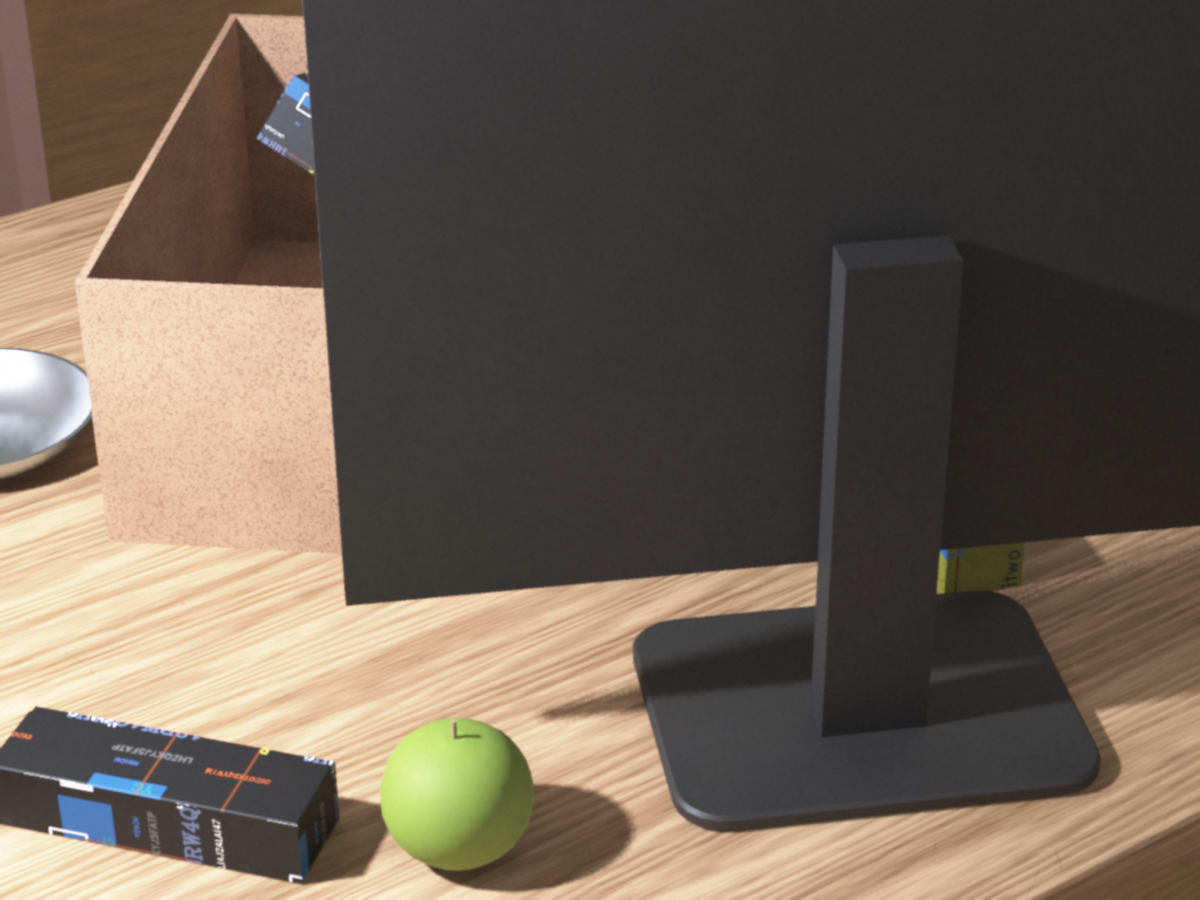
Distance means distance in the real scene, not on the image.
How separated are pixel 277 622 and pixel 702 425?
31.1 cm

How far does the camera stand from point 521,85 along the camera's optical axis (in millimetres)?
1111

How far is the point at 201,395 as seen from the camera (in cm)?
141.1

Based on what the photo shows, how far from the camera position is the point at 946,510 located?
1267 millimetres

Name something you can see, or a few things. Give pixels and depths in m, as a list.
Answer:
- monitor [768, 348]: 1.201 m

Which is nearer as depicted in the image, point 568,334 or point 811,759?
point 568,334

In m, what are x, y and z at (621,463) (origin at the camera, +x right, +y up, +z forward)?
(0.010, -0.007, 1.222)

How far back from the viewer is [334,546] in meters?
1.456

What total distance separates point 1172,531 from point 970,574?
14.2 centimetres

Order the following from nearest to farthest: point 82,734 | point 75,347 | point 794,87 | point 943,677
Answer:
1. point 794,87
2. point 82,734
3. point 943,677
4. point 75,347

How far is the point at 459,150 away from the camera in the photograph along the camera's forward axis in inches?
44.19

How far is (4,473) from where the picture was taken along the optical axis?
1.494 meters

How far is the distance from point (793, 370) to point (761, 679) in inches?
8.07

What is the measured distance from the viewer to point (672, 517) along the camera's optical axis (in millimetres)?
1244

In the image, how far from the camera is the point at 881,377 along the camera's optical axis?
3.898 feet

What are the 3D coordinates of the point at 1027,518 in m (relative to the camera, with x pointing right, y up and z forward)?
(0.215, -0.034, 1.278)

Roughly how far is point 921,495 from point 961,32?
229 millimetres

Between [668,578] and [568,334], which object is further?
[668,578]
